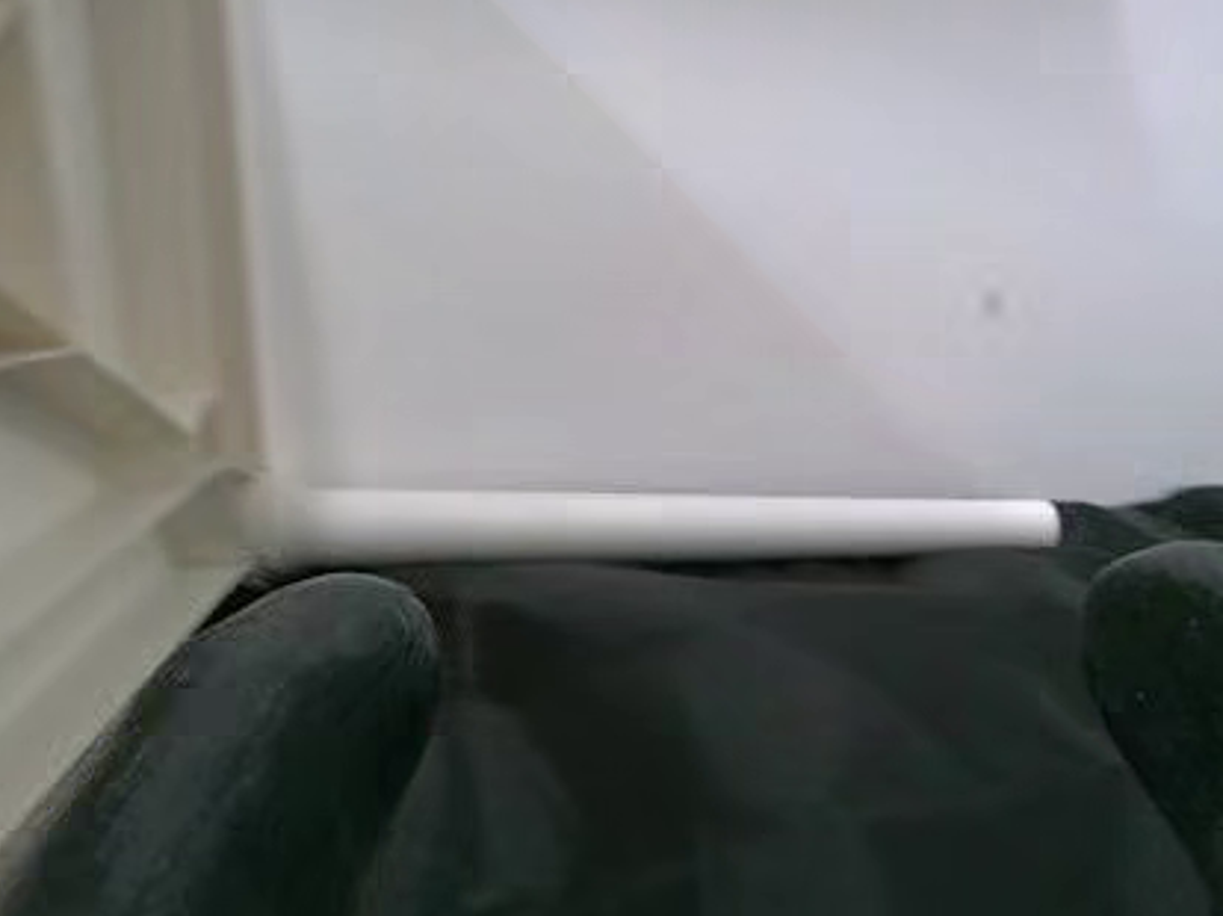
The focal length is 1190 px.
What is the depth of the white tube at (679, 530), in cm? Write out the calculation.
Real size ≈ 36.2 cm
Opposite edges: (252, 523), (1055, 538)
Apparent size = √((1055 − 252)² + (538 − 523)²) = 803 px
Depth = focal length × real size / apparent size = 1190 × 36.2 / 803 = 53.6 cm
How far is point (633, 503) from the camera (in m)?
0.535
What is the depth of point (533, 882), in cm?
29.3
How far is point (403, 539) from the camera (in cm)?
52.7
